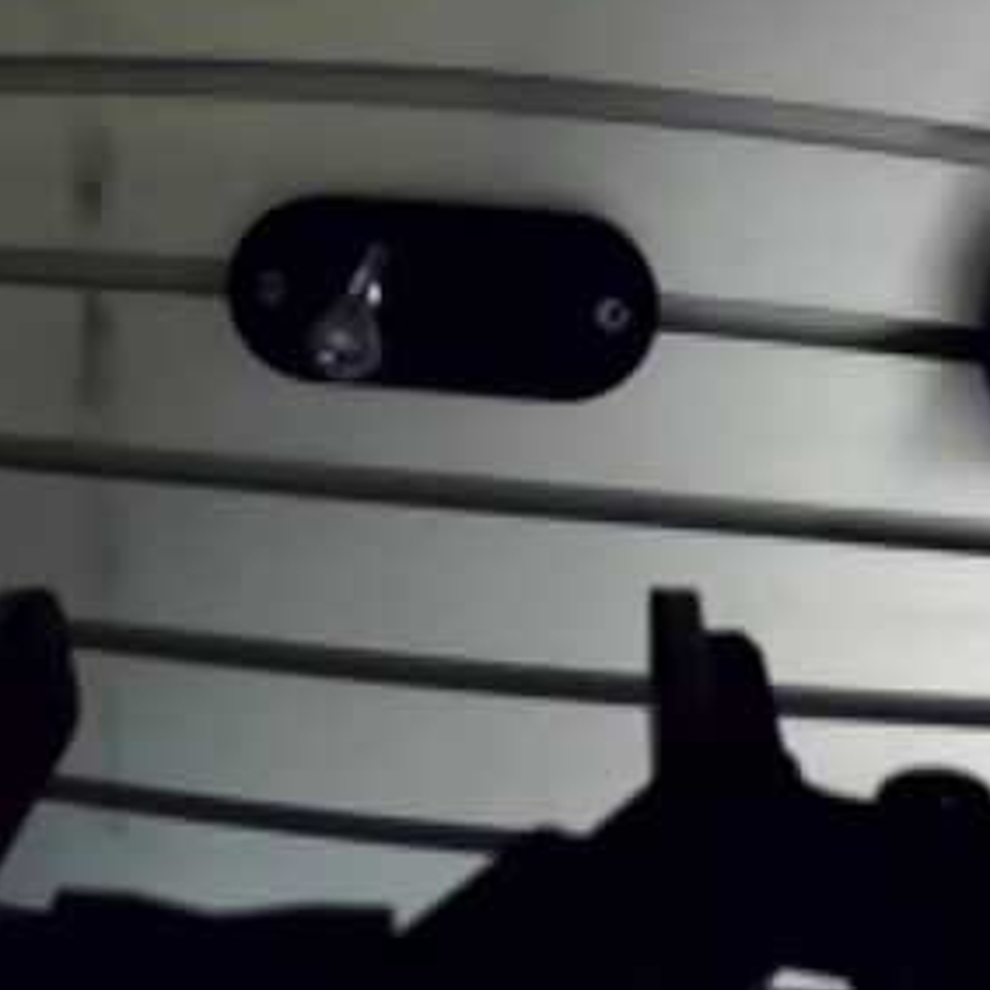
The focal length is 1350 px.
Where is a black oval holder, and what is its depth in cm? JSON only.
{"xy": [463, 299], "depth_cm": 31.2}
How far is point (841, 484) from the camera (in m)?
0.339
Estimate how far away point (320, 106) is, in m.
0.315
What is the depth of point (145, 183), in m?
0.319
